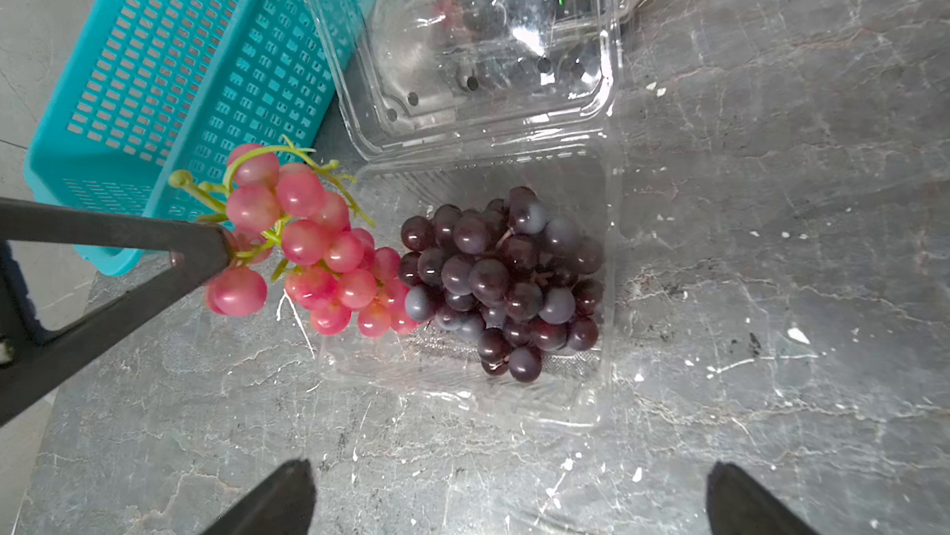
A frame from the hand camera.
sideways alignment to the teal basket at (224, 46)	8in left
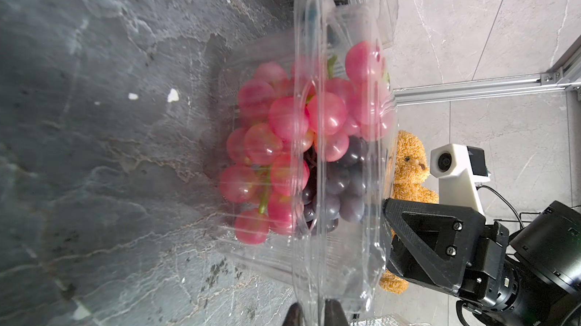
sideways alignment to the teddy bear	8in right
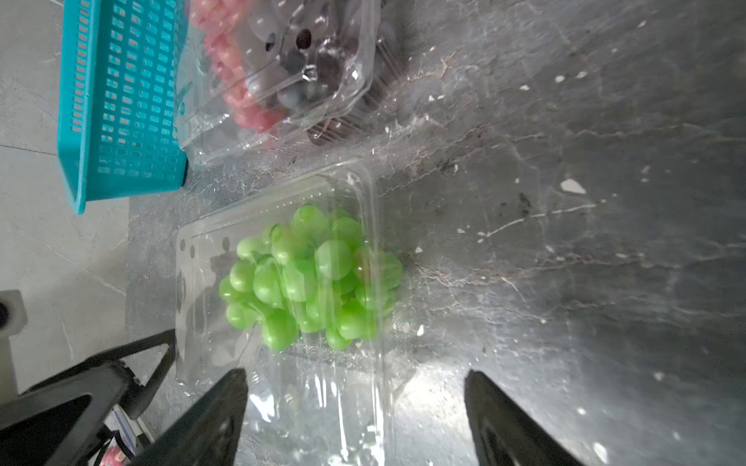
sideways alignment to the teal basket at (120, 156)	10in left
